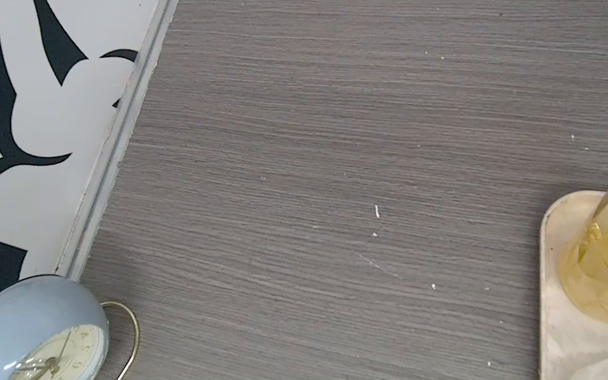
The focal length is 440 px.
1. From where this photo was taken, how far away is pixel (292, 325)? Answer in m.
Pixel (292, 325) sits about 0.331 m away.
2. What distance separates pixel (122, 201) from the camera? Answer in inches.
The camera is 15.4 in from pixel (122, 201).
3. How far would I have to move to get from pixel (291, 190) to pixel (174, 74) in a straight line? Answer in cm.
Around 17.2 cm.
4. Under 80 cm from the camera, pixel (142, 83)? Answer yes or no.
yes
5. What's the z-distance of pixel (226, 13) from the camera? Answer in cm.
About 44.4 cm from the camera.
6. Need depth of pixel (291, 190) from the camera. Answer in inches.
It's 14.5 in away.
